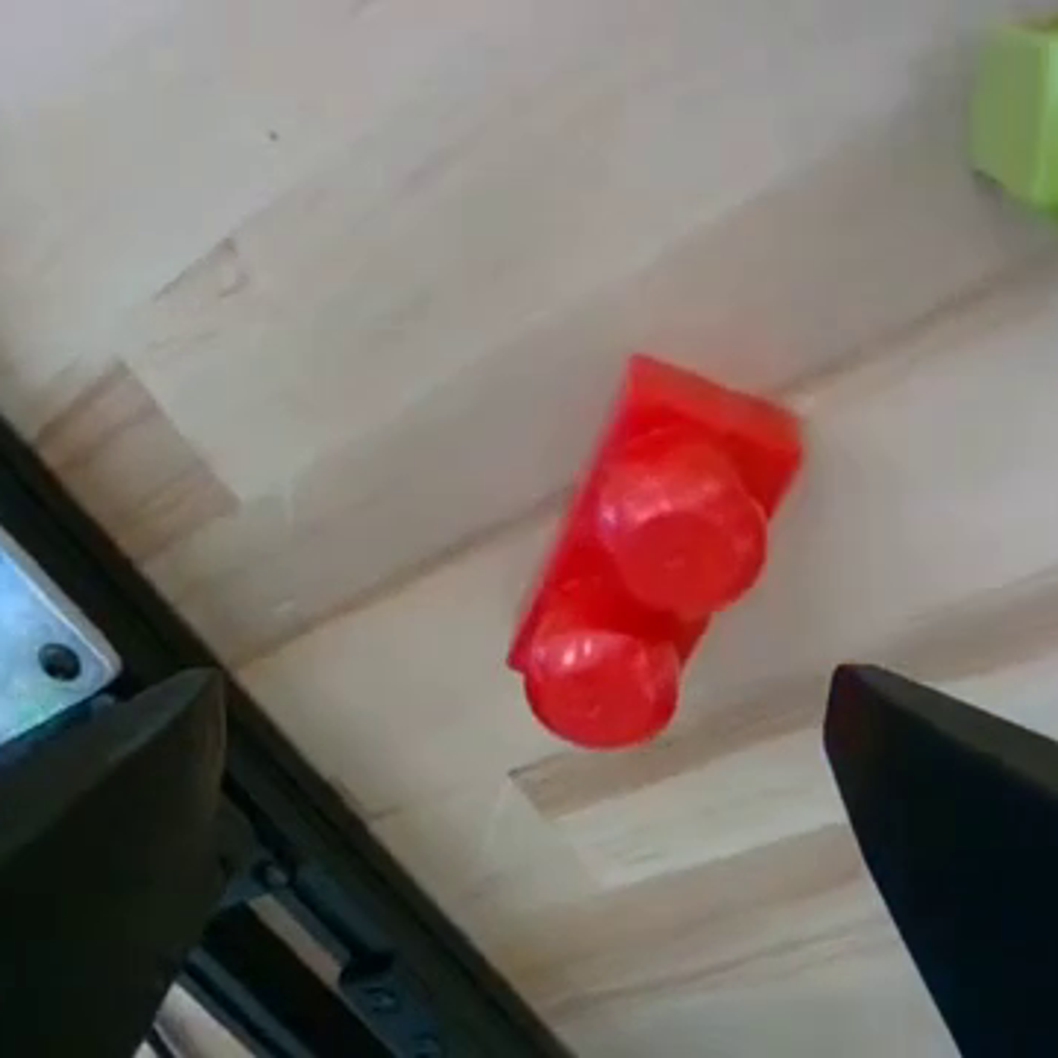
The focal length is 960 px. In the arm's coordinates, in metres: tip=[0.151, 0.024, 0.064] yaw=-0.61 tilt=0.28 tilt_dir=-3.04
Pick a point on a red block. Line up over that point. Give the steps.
Red block: at (656, 559)
Going straight down, the gripper lands at: (584, 473)
Offset right in the image ≈ 0.013 m
Offset up in the image ≈ -0.004 m
Image right, in the arm's axes = (cos(yaw), sin(yaw)) = (cos(-0.61), sin(-0.61)) = (0.820, -0.573)
Image up, in the arm's axes = (-sin(yaw), cos(yaw)) = (0.573, 0.820)
Move = offset right × image right + offset up × image up = 0.013 × (0.820, -0.573) + (-0.004) × (0.573, 0.820) = (0.008, -0.011) m
Goal = tip + move = (0.151, 0.024) + (0.008, -0.011) = (0.159, 0.013) m
Distance to move = √(0.008² + (-0.011)²) = 0.014 m
Lined up before the move (within 0.02 m)? 0.014 < 0.02, so yes
